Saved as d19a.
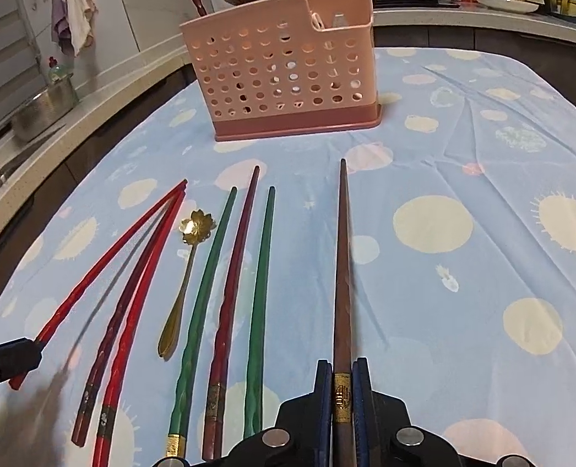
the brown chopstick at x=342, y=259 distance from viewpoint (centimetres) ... 18.9
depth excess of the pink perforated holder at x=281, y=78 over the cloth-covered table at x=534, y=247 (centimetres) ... 13.9
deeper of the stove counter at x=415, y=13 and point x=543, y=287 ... stove counter at x=415, y=13
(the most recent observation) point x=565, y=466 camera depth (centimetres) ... 8.0
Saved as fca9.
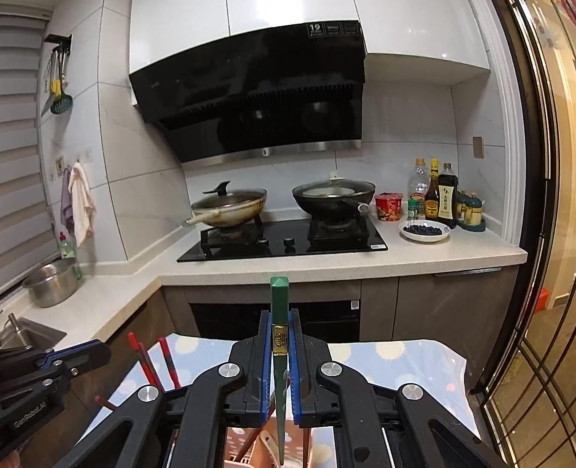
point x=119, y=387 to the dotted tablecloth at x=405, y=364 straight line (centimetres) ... 60.2
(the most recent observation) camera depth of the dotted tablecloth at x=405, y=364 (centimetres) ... 42.8
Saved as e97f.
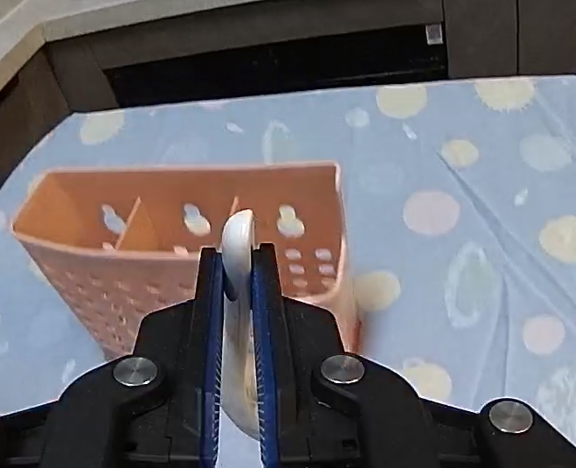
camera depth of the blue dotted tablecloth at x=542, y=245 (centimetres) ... 38.4
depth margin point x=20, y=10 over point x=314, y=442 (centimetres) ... 83.0
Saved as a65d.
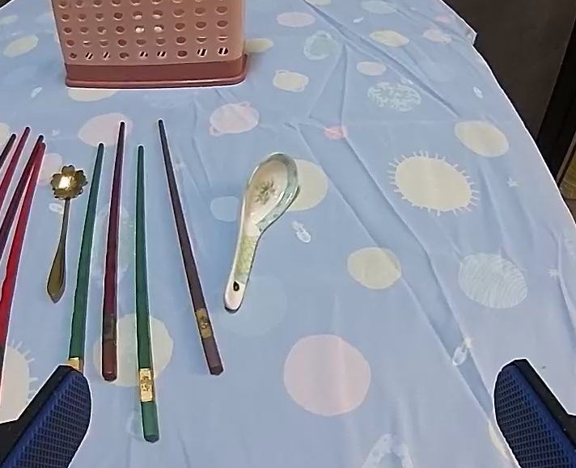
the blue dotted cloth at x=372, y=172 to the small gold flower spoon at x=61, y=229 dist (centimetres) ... 23.1
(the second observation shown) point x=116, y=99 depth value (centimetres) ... 75.8
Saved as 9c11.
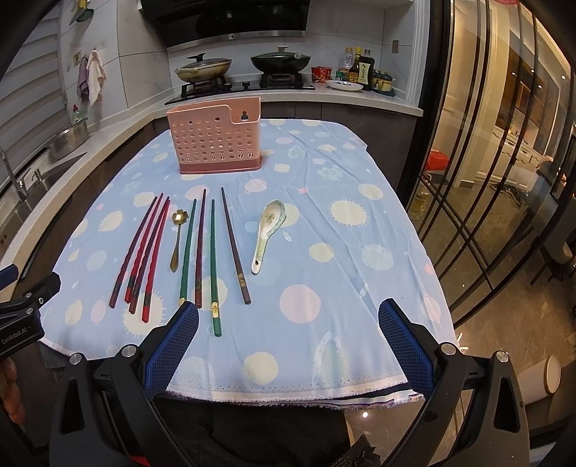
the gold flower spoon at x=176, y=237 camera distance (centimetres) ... 31.0
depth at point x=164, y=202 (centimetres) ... 36.9
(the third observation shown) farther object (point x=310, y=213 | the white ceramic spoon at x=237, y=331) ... point x=310, y=213
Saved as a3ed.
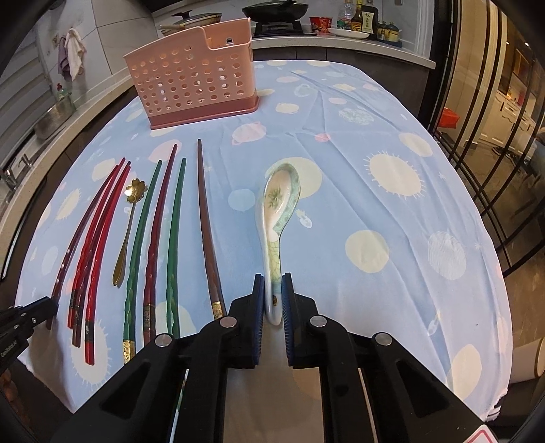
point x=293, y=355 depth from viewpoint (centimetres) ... 6.2
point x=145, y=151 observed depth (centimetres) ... 24.2
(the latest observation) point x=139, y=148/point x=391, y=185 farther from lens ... point x=139, y=148
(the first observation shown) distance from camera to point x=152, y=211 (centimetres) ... 29.8
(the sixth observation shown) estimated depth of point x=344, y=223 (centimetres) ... 15.6
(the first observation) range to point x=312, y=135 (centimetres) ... 32.8
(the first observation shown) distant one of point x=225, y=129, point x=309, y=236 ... point x=225, y=129
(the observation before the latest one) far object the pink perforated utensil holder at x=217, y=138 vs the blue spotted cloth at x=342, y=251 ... pink perforated utensil holder
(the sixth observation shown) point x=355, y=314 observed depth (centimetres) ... 11.9
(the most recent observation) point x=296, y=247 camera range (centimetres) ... 14.8
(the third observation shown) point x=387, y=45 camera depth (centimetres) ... 80.6
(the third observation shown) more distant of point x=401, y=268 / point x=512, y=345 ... point x=401, y=268
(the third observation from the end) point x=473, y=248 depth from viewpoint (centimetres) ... 32.7
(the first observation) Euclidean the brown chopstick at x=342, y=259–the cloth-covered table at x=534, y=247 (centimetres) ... 12.0
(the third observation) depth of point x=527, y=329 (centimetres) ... 34.2
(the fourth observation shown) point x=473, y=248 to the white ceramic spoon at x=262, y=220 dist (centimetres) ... 14.4
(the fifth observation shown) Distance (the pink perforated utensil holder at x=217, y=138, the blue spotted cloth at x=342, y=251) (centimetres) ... 31.3
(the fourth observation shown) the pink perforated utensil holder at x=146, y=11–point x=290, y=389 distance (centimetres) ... 34.0
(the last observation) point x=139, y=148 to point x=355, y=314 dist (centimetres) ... 33.3
